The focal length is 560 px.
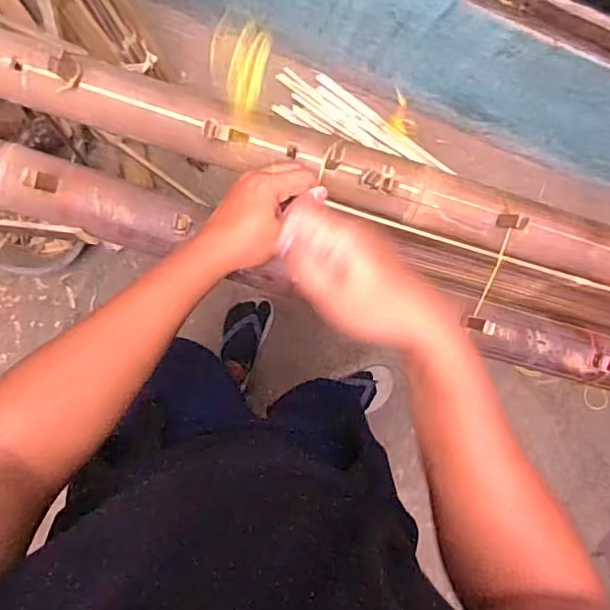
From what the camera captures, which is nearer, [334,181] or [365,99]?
[334,181]

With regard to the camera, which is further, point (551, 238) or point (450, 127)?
point (450, 127)

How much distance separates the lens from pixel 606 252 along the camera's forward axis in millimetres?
623

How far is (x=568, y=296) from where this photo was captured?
663 mm

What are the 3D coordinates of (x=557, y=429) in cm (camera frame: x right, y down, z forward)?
(77.2, 38.1, 170.2)

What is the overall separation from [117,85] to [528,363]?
54.4 cm

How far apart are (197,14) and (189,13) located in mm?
23

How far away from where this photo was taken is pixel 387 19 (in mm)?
1023

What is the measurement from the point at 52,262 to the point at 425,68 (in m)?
1.001

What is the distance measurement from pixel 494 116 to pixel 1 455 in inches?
49.64

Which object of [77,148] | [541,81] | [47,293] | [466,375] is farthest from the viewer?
[47,293]

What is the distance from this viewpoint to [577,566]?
0.397 metres

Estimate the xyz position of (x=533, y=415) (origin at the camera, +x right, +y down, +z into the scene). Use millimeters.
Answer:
(692, 335, 1682)

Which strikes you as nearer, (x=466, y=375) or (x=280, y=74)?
(x=466, y=375)

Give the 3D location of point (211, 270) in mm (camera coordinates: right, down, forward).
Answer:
(-86, -32, 511)

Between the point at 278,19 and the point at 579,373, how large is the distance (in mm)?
961

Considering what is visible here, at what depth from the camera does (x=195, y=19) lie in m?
1.301

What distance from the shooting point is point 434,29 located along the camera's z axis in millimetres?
997

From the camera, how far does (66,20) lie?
94.7 centimetres

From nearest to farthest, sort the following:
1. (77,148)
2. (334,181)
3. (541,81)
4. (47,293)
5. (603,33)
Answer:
1. (334,181)
2. (603,33)
3. (541,81)
4. (77,148)
5. (47,293)

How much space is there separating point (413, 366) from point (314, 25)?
38.54 inches

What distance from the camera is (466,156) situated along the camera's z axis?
62.14 inches

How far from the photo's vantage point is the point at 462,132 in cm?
149.8
